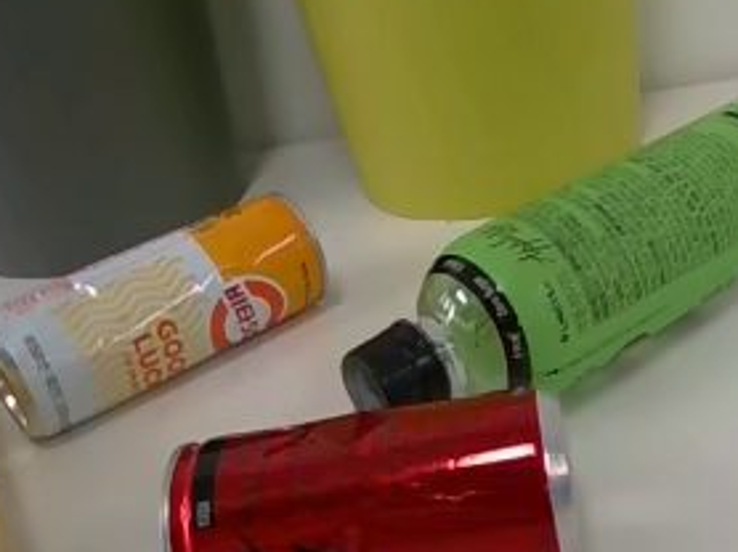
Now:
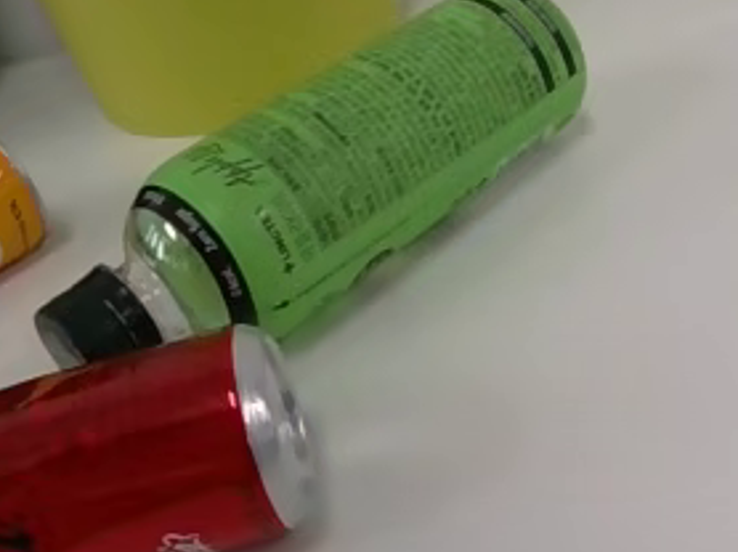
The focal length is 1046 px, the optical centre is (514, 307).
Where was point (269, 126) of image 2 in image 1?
[556, 212]
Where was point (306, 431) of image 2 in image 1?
[575, 489]
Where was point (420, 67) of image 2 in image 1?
[688, 172]
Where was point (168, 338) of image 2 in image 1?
[460, 390]
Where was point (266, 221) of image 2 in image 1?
[551, 295]
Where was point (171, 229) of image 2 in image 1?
[463, 294]
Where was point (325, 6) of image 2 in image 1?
[580, 112]
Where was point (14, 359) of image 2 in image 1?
[296, 400]
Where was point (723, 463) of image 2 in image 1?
out of view
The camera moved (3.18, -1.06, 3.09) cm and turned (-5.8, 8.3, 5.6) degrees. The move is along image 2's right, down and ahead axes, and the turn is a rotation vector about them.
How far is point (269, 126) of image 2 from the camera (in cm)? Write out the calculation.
Match in image 1: (556, 212)
Lens distortion: small
Corrected for the turn = (556, 212) rotated by (5.8, -8.3, -5.6) degrees = (389, 107)
Disparity in x = 389 − 269 = 120 px
Pixels from centre = 389 − 514 = -125 px
Depth = (focal length × move right − pixels from centre × move ahead) / disparity = (1046 × 3.18 − (-125) × 3.09) / 120 = (3326.28 − (-386.25)) / 120 = 3712.53 / 120 = 30.9 cm
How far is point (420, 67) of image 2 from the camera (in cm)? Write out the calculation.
Match in image 1: (688, 172)
Lens distortion: small
Corrected for the turn = (688, 172) rotated by (5.8, -8.3, -5.6) degrees = (518, 56)
Disparity in x = 518 − 420 = 98 px
Pixels from centre = 518 − 514 = 4 px
Depth = (focal length × move right − pixels from centre × move ahead) / disparity = (1046 × 3.18 − 4 × 3.09) / 98 = (3326.28 − 12.36) / 98 = 3313.92 / 98 = 33.8 cm
